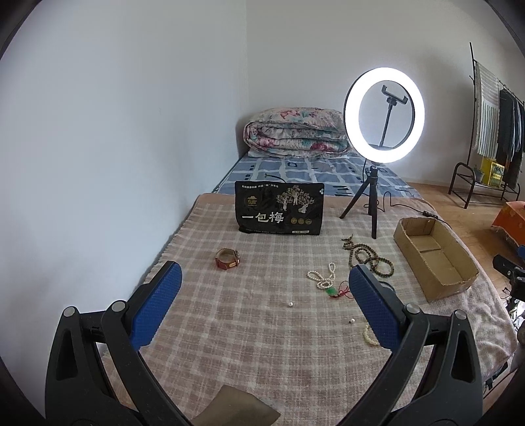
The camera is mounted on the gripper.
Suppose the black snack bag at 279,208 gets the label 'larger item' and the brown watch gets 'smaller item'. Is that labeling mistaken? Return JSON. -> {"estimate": "no"}
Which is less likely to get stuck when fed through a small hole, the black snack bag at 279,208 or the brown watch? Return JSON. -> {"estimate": "the brown watch"}
